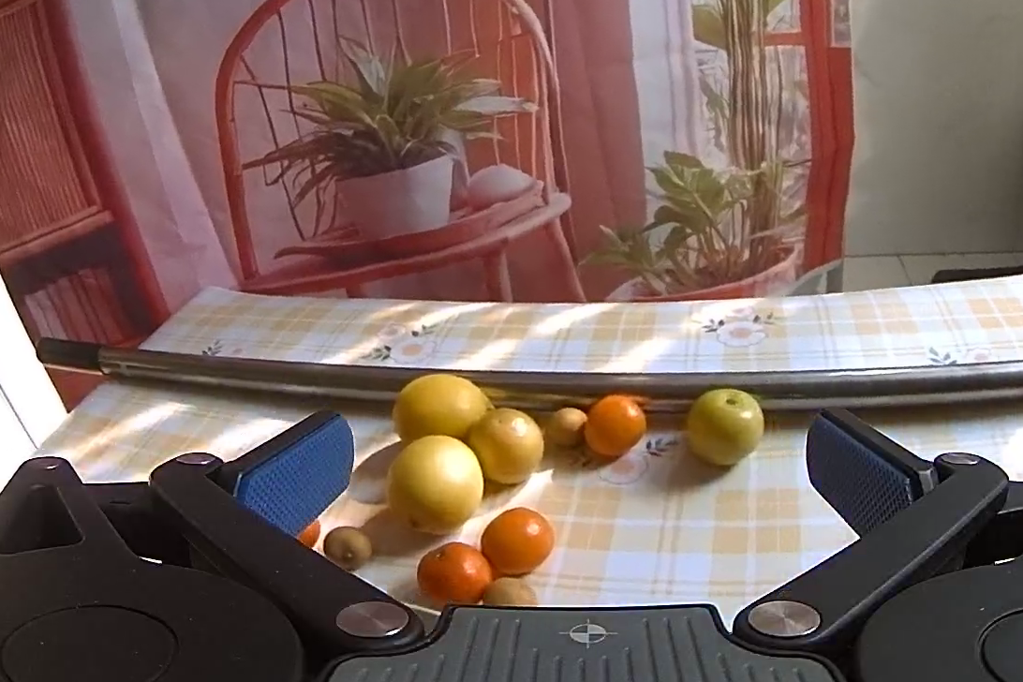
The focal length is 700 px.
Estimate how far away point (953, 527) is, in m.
0.069
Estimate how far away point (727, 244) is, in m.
1.010
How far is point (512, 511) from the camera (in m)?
0.351
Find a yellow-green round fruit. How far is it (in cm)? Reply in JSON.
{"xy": [723, 425], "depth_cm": 38.6}
